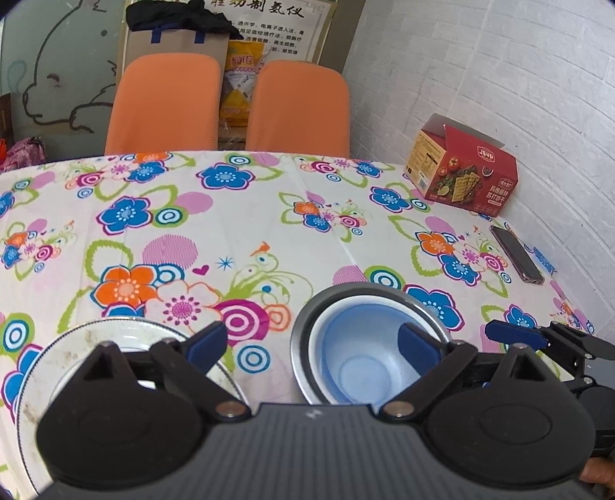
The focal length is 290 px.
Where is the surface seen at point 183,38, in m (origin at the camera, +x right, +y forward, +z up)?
(-0.506, 0.758, 0.820)

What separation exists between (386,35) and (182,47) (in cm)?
81.1

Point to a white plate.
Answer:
[77, 346]

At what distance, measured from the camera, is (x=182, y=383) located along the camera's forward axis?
0.07 m

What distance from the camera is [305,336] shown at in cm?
19.9

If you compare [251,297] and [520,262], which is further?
[520,262]

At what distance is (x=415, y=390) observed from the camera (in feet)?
0.23

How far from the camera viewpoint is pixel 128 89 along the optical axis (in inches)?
24.13

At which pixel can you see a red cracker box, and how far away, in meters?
[465,169], 0.492 meters

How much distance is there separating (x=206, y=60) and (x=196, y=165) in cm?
52.3

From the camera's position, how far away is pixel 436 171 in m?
0.49

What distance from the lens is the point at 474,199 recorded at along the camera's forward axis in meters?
0.54

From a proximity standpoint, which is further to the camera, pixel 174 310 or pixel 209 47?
pixel 209 47

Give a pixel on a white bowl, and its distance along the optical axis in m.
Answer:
[319,335], 0.199 m

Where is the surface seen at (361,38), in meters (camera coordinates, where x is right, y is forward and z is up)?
(0.204, 1.039, 1.010)

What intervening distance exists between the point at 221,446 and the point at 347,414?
3.0 cm

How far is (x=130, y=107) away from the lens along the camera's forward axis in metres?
0.64

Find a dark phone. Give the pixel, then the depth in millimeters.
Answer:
(517, 254), 468 millimeters

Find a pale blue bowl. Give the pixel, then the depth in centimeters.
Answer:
[358, 358], 24.3 centimeters

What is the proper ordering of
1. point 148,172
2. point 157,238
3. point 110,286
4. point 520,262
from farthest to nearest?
point 520,262, point 148,172, point 157,238, point 110,286

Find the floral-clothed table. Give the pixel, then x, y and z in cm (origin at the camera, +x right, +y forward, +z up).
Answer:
(269, 215), at (-6.3, 36.7, 5.2)

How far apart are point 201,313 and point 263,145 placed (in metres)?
0.76

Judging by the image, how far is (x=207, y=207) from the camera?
1.142 feet
